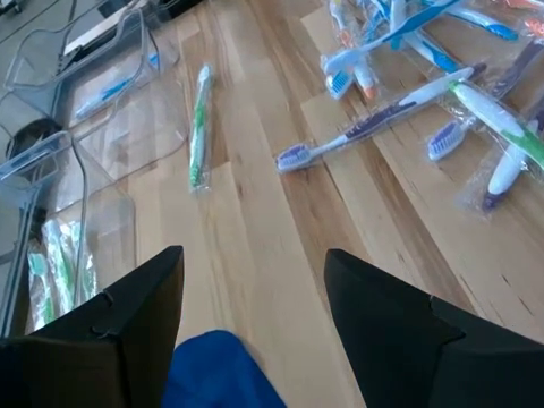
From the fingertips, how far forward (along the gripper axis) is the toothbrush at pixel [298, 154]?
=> 229 millimeters
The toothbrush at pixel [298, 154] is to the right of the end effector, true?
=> yes
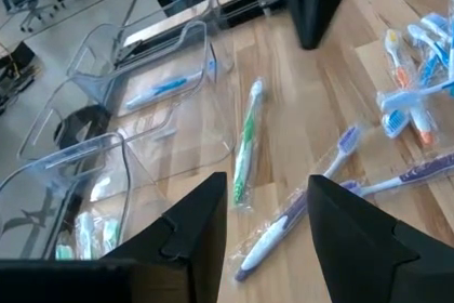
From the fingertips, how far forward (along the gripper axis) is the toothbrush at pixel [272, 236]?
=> 169 millimeters
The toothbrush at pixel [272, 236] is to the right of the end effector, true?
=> yes
